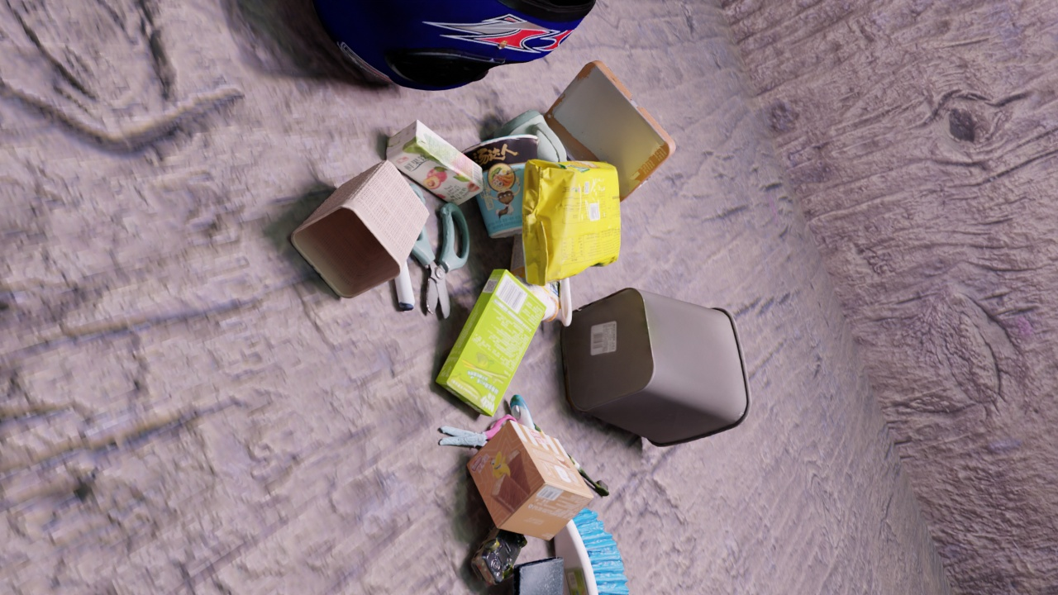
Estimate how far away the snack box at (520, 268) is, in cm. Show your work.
Edge pixels: (513, 243), (557, 301)
True span ≈ 10.5 cm
Span in the image = √((557 - 513)² + (301 - 243)²) = 73 px
Focal length ≈ 760 px
Depth = focal length · true span / span in the image = 760 · 10.5 / 73 = 109.3 cm
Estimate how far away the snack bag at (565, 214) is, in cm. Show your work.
Edge pixels: (542, 160), (542, 285)
True span ≈ 17.0 cm
Span in the image = 285 - 160 = 125 px
Depth = focal length · true span / span in the image = 760 · 17.0 / 125 = 103.4 cm
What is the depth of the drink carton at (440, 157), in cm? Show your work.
Edge pixels: (393, 134), (475, 195)
True span ≈ 12.8 cm
Span in the image = √((475 - 393)² + (195 - 134)²) = 102 px
Depth = focal length · true span / span in the image = 760 · 12.8 / 102 = 95.4 cm
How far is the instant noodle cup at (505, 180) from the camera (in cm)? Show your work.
Edge pixels: (502, 137), (502, 238)
True span ≈ 13.7 cm
Span in the image = 238 - 137 = 101 px
Depth = focal length · true span / span in the image = 760 · 13.7 / 101 = 103.1 cm
